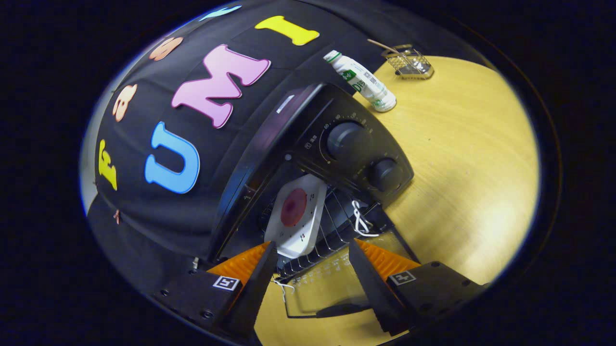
What's the as-the-crow-flies distance from the white tray near [294, 216] to the point at [237, 100] in mm? Tell me briefly.
Answer:
Approximately 558 millimeters.
the depth at the white tray near [294, 216] in mm? Tell me briefly.
Answer:
237 millimeters.
Tell me the distance between the camera and the point at [237, 85]. In mm, please. Tell me briefly.
Answer:
Around 461 millimeters.
From where this photo was taken, how far away is the point at [391, 109] in mm? Tell me briefly.
Answer:
302 millimeters from the camera.
Guess how far the point at [193, 199] is from the lens. In mm, please. Tell me briefly.
Answer:
Roughly 595 millimeters.
I'd like to know the distance between the point at [193, 199] and the point at [237, 85]. In mm, please. Tell me briefly.
Answer:
Best guess: 617 millimeters.
Report the point-to-point distance between the point at [358, 204] and the point at [391, 109]. In mm, please. Tell me briefly.
Answer:
About 289 millimeters apart.
